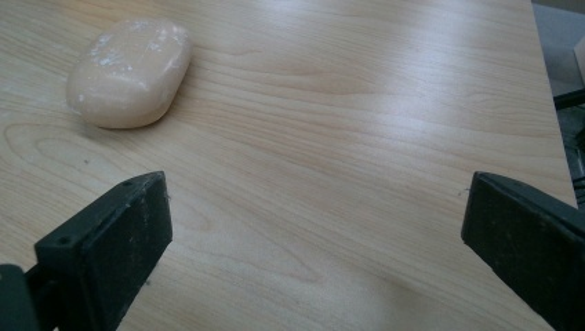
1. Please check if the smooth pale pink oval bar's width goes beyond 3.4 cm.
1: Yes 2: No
1
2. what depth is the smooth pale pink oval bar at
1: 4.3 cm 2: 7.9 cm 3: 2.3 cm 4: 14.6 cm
4
